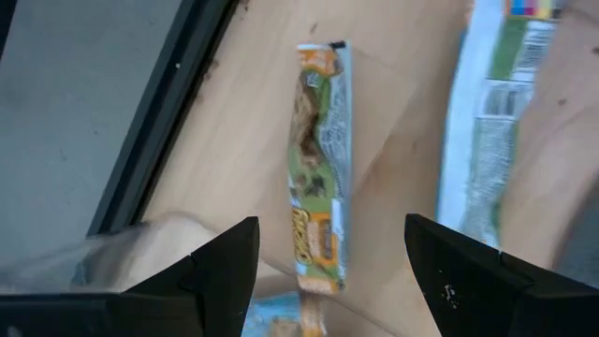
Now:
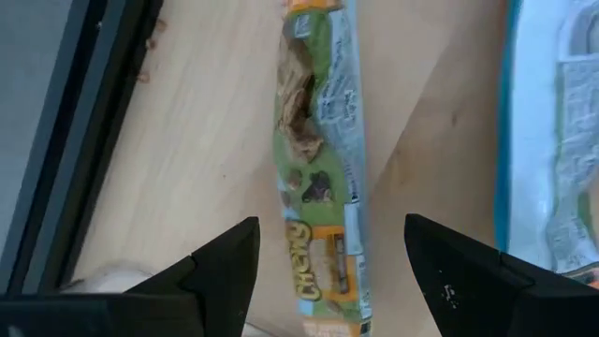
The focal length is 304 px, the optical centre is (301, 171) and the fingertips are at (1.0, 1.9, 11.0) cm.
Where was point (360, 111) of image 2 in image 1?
[349, 138]
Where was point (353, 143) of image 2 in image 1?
[342, 159]
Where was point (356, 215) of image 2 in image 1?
[340, 208]
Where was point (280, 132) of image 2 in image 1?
[293, 148]
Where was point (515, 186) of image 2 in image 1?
[445, 195]
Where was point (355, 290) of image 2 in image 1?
[336, 258]
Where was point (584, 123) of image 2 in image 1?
[490, 159]
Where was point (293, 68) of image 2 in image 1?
[305, 104]
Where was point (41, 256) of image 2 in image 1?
[125, 207]
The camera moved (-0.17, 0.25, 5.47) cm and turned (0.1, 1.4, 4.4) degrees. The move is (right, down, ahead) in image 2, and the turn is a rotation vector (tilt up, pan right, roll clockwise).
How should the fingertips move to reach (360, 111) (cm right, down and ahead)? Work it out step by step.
In image 1: (349, 138)
Lens distortion: small
Corrected for the turn = (349, 138) rotated by (-0.1, -1.4, -4.4) degrees = (339, 135)
Disparity in y = 135 − 111 = 24 px
Pixels from centre = 135 − 171 = -36 px
Depth = (focal length × move down − pixels from centre × move ahead) ÷ disparity = (304 × 0.25 − (-36) × 5.47) ÷ 24 = (76 − (-196.92)) ÷ 24 = 272.92 ÷ 24 = 11.4 cm
Right of the camera = (x − centre x) × depth ÷ focal length = (360 − 301) × 11.4 ÷ 304 = 2.2 cm
Down from the camera = (y − centre y) × depth ÷ focal length = (111 − 171) × 11.4 ÷ 304 = -2.2 cm
From the fingertips = (right, down, depth) − fingertips = (2.2, -2.2, 11.4) − (1.0, 1.9, 11.0) = (1.2, -4.1, 0.4) cm
If I closed now, would that point be between the fingertips? no
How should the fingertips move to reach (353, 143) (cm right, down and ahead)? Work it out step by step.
In image 1: (342, 159)
Lens distortion: small
Corrected for the turn = (342, 159) rotated by (-0.1, -1.4, -4.4) degrees = (333, 157)
Disparity in x = 333 − 353 = -20 px
Pixels from centre = 333 − 301 = 32 px
Depth = (focal length × move right − pixels from centre × move ahead) ÷ disparity = (304 × (-0.17) − 32 × 5.47) ÷ (-20) = (-51.68 − 175.04) ÷ (-20) = -226.72 ÷ (-20) = 11.3 cm
Right of the camera = (x − centre x) × depth ÷ focal length = (353 − 301) × 11.3 ÷ 304 = 1.9 cm
Down from the camera = (y − centre y) × depth ÷ focal length = (143 − 171) × 11.3 ÷ 304 = -1.0 cm
From the fingertips = (right, down, depth) − fingertips = (1.9, -1.0, 11.3) − (1.0, 1.9, 11.0) = (0.9, -2.9, 0.3) cm
If I closed now, would that point be between the fingertips? no
